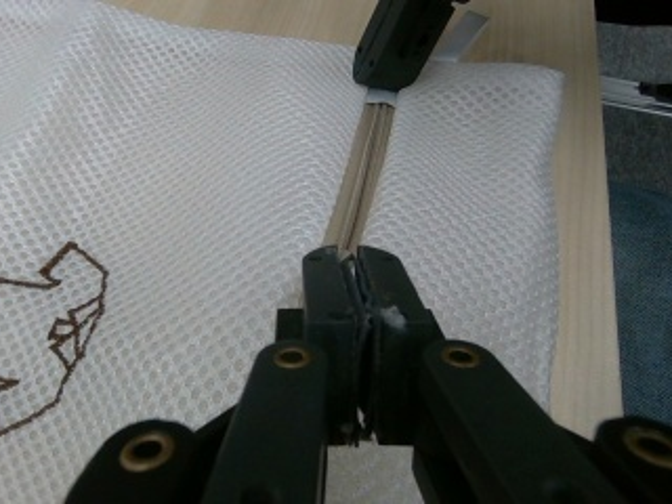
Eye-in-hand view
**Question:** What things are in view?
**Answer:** Black grippers, beige strip, white mesh fabric, wooden surface, blue fabric

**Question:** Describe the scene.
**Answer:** Black gripper jaws in the foreground meet one end of a narrow beige strip, while another black device is at its far end. Beneath them, a white mesh fabric with a brown line design lies on a light wooden surface.

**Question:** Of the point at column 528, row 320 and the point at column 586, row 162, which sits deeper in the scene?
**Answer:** the point at column 586, row 162

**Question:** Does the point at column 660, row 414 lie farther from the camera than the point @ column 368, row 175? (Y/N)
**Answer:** Y

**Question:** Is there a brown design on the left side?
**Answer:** Yes, there is a brown line design on the left side.

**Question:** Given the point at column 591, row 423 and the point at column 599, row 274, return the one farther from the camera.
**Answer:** the point at column 599, row 274

